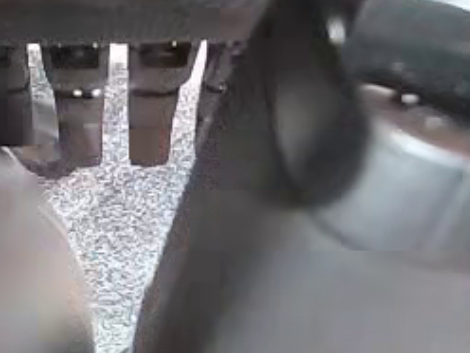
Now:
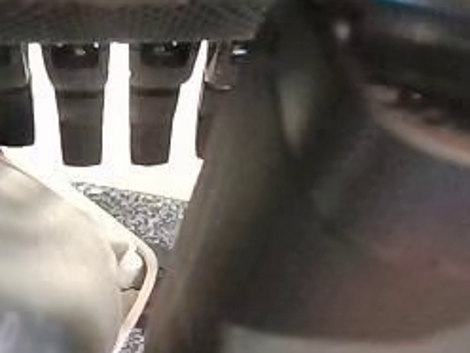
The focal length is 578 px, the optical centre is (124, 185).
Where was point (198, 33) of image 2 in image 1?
on the gripper
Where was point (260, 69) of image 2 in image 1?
on the gripper
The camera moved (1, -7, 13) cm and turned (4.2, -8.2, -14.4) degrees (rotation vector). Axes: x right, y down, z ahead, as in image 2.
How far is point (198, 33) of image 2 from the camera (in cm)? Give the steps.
In image 1: it moves with the camera, so can't triangulate
Depth: about 9.2 cm
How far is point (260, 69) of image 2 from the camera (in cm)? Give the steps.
In image 1: it moves with the camera, so can't triangulate
Depth: about 9.1 cm
